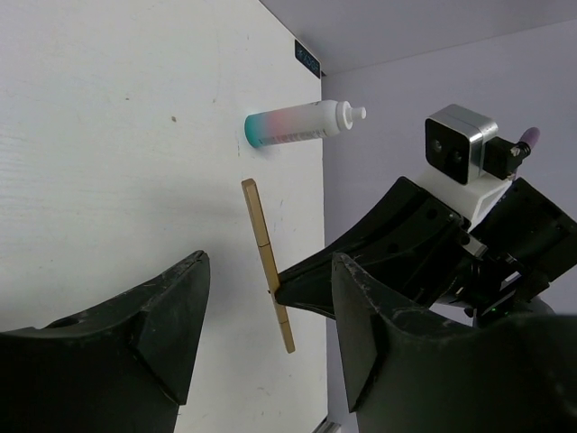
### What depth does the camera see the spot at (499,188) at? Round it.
It's roughly 23 cm from the lens.

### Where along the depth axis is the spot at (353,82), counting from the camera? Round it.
Roughly 74 cm.

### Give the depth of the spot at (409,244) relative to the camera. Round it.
Looks like 22 cm.

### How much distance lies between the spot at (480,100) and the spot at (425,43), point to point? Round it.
Roughly 14 cm.

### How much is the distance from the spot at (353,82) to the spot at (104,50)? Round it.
Around 55 cm.

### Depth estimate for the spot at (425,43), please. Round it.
64 cm.

